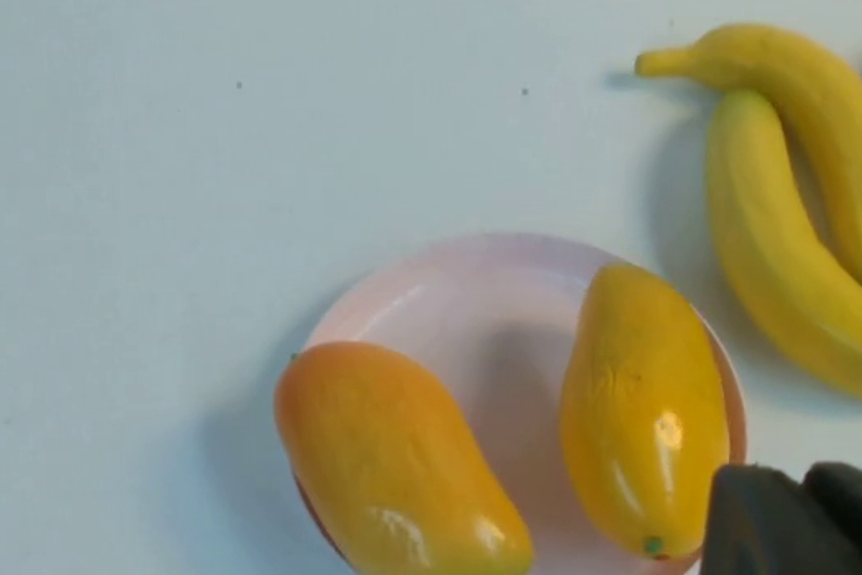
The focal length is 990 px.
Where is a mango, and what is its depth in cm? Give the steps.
Pixel: (646, 442)
Edge pixels: (560, 410), (724, 410)
Size in the image = 724 - 560 = 164 px
Real size ≈ 5.9 cm
Depth = focal length * real size / size in the image = 990 * 5.9 / 164 = 35.6 cm
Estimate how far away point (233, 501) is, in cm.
41.5
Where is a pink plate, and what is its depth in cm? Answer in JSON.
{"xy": [481, 309], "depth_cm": 45.5}
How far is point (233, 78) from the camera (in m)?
0.56
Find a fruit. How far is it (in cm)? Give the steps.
Pixel: (398, 482)
Edge pixels: (318, 520), (471, 433)
Size in the image = sqrt((471 - 318)^2 + (520 - 433)^2) = 176 px
Real size ≈ 6.5 cm
Depth = focal length * real size / size in the image = 990 * 6.5 / 176 = 36.6 cm
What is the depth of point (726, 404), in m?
0.41
